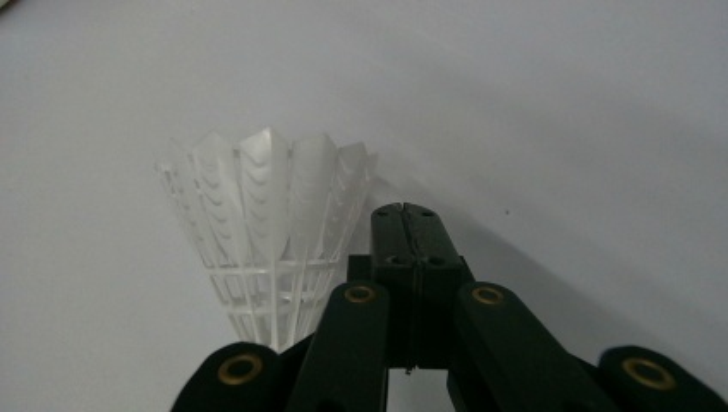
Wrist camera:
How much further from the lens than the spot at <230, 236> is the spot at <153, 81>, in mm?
59
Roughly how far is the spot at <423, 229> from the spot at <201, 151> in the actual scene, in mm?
107
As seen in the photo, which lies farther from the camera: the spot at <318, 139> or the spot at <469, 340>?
spot at <318, 139>
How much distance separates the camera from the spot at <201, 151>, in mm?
153
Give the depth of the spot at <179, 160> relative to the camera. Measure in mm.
157
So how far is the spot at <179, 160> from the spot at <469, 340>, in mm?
141
